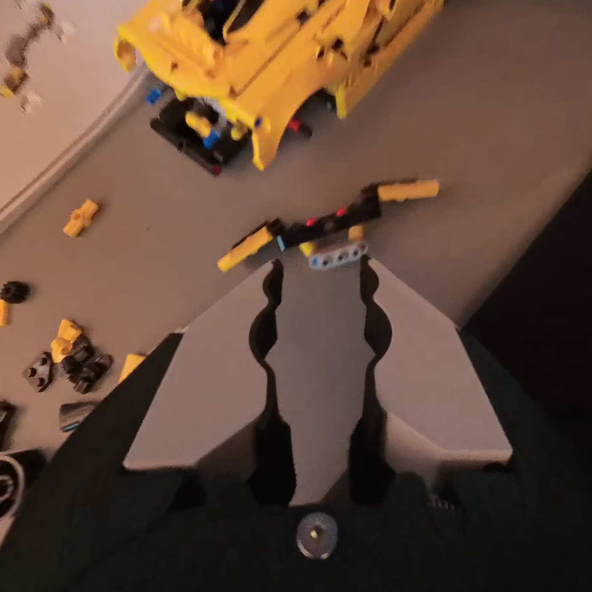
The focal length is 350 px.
### Is the distance from the camera to the spot at pixel (x=13, y=183) greater than the distance to the spot at pixel (x=345, y=300)? Yes or no?
Yes

### Is the distance from the camera to the spot at pixel (x=78, y=233) greater than the distance to the spot at pixel (x=566, y=226)? Yes or no?
Yes

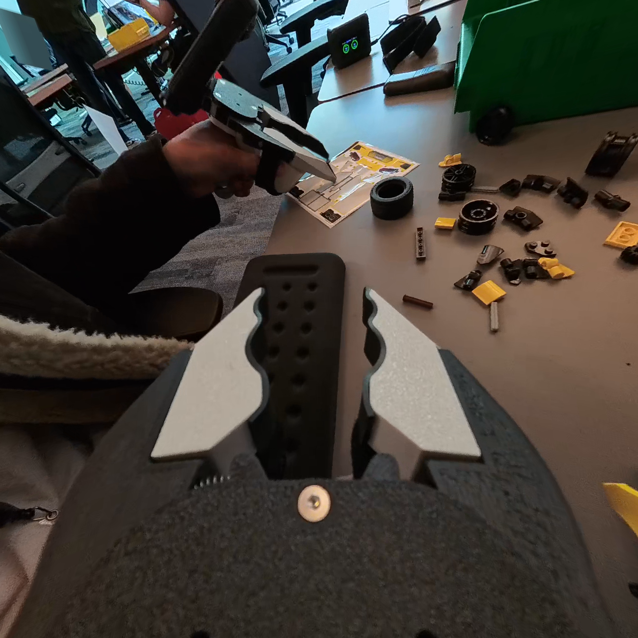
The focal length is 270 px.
### Is the distance from the camera to the spot at pixel (x=577, y=366) greater than the distance to the spot at pixel (x=482, y=29)? Yes or no?
No

### Is the distance from the camera to the spot at pixel (x=421, y=296) greater than the distance to the spot at pixel (x=264, y=216)? Yes or no?
No

